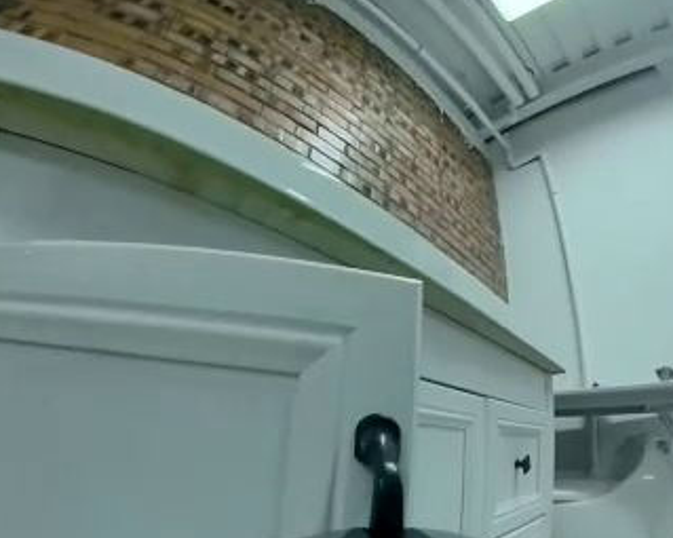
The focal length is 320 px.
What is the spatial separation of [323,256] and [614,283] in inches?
64.86

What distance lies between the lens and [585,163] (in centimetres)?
160.8

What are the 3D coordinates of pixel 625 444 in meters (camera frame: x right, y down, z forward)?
(1.081, 0.577, 0.779)

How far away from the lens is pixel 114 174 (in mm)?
204

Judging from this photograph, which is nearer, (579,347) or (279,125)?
(279,125)

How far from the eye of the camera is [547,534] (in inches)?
17.25

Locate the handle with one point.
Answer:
[378, 520]

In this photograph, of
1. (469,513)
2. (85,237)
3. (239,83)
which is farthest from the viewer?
(239,83)

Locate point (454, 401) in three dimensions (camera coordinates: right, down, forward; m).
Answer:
(0.145, 0.158, 0.347)

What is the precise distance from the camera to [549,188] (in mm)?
1722

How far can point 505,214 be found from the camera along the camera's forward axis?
1.905 metres

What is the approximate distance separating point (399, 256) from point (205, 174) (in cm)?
17.3

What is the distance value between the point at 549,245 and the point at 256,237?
71.77 inches

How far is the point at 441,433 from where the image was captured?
31.9 cm

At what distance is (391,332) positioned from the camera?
13.2cm

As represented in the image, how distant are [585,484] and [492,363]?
86.1cm

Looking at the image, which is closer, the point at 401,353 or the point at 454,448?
the point at 401,353

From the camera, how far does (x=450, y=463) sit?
31.3 cm
